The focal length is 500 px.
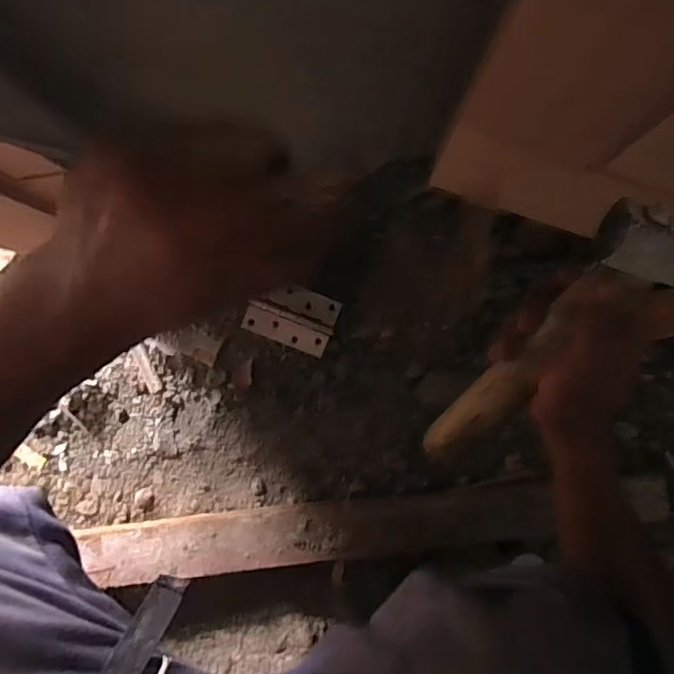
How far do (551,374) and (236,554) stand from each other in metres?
0.420

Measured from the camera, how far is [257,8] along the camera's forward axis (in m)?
0.451

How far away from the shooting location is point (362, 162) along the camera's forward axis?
573 millimetres

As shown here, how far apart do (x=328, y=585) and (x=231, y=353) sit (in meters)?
0.290

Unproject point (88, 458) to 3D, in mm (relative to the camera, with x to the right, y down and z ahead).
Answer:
(-280, 139, 653)

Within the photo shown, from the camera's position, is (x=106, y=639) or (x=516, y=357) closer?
(x=516, y=357)

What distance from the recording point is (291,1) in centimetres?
46.1

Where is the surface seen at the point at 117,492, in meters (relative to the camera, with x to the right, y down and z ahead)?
(-0.246, 0.179, 0.647)

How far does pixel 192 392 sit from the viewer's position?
631 millimetres

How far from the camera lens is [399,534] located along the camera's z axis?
0.558 meters

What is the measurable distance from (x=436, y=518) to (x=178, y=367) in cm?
34.4

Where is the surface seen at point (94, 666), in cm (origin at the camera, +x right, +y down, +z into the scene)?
(-14.8, 20.9, 36.0)

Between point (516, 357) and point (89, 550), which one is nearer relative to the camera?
point (516, 357)

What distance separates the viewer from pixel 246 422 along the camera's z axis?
62.6 cm

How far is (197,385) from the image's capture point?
0.630 meters

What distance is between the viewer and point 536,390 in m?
0.307

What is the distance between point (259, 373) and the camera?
62.0cm

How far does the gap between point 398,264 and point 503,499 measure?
0.981 ft

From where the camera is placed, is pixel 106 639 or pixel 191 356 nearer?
pixel 106 639

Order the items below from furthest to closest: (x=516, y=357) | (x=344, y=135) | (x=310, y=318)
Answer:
1. (x=310, y=318)
2. (x=344, y=135)
3. (x=516, y=357)

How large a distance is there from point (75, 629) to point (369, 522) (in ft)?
0.946

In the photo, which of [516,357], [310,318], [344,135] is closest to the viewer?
[516,357]

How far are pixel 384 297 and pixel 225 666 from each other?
45.5cm
